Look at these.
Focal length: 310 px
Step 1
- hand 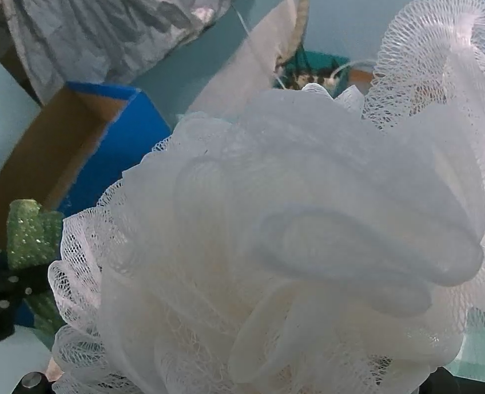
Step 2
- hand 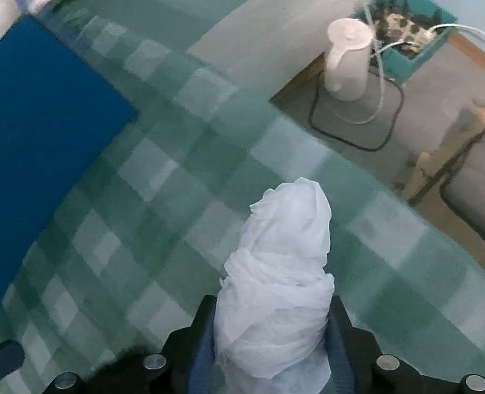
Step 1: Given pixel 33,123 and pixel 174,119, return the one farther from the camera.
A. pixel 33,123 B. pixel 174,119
B
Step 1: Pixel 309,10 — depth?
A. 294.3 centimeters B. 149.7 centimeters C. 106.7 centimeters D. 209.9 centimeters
C
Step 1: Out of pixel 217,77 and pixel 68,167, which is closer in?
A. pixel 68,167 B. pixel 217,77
A
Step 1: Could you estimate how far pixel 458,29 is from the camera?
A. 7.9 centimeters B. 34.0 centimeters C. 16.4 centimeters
A
